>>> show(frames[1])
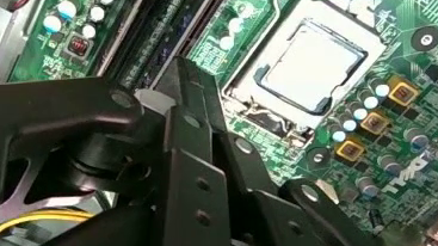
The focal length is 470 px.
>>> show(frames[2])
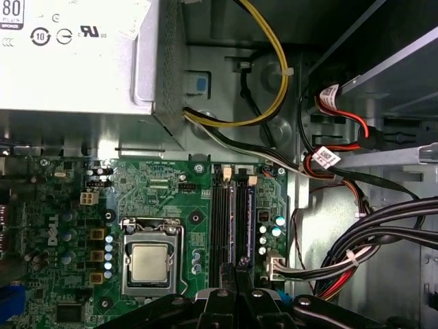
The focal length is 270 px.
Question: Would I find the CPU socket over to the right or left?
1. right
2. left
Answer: 2.

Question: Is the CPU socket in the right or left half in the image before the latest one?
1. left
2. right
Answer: 2.

